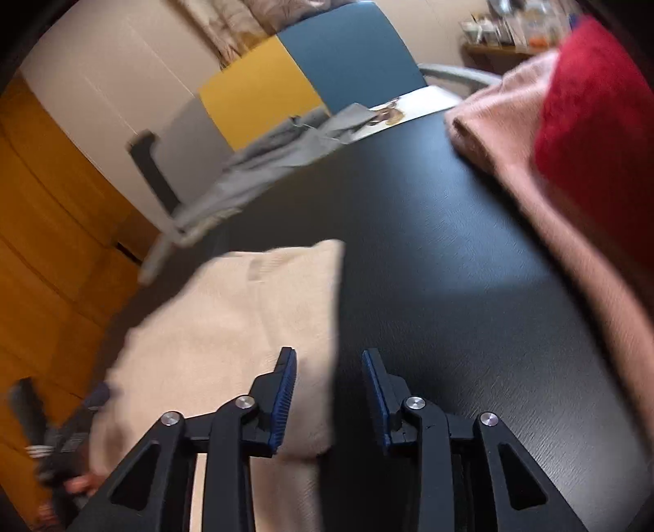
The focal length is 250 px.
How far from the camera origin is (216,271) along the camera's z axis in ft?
0.81

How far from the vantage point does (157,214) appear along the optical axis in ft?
4.30

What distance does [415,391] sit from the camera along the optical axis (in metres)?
0.13

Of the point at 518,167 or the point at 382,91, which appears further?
the point at 382,91

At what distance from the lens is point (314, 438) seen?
131 millimetres

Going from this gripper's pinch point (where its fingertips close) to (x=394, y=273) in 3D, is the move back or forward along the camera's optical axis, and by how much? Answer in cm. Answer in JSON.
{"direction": "forward", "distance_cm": 5.0}

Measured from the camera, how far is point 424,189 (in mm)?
213

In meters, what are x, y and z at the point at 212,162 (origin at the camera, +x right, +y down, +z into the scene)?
(-0.456, -0.502, 0.852)

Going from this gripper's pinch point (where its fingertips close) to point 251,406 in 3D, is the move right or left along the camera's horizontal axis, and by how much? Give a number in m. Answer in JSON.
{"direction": "left", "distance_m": 0.026}

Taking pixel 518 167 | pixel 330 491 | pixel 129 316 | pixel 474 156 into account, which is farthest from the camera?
pixel 129 316

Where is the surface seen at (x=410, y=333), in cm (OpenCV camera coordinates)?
(5.2, 2.9, 14.7)

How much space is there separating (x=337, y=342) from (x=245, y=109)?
919 millimetres

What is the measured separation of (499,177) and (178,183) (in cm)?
117.6

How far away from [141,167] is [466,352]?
145.2 centimetres

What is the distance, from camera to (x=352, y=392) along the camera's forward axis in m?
0.14

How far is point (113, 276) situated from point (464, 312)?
147.2 centimetres

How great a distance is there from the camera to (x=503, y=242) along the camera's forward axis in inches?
5.59

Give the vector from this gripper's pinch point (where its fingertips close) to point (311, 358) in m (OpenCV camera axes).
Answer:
(-0.010, 0.010, 0.028)

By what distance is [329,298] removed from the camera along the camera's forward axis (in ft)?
0.58

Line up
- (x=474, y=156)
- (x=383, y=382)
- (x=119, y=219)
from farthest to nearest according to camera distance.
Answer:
1. (x=119, y=219)
2. (x=474, y=156)
3. (x=383, y=382)

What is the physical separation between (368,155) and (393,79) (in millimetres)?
636

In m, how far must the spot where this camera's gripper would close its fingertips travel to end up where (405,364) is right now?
0.05

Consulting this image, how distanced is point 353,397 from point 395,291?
0.08 metres

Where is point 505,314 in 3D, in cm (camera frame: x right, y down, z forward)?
(10.5, 1.6, 11.9)

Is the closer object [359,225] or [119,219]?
[359,225]

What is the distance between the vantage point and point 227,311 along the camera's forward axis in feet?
0.68

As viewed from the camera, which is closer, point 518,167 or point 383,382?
point 383,382
